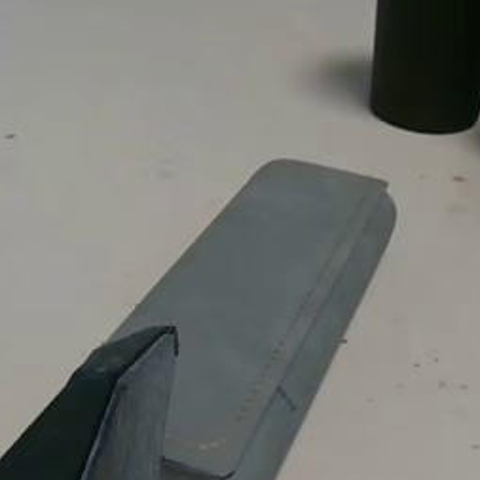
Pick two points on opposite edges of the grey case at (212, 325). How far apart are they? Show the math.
True size ~ 5.6 cm
Opposite edges: (149, 295), (322, 378)
Size in pixels = sqrt((322 - 149)**2 + (378 - 295)**2) = 192 px
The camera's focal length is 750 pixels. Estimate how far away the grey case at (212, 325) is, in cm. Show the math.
Depth = focal length * true size / size in pixels = 750 * 5.6 / 192 = 21.9 cm
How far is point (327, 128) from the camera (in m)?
0.39
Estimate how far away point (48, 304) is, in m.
0.25
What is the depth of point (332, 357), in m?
0.23
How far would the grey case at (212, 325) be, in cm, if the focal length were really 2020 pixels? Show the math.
Depth = focal length * true size / size in pixels = 2020 * 5.6 / 192 = 58.9 cm
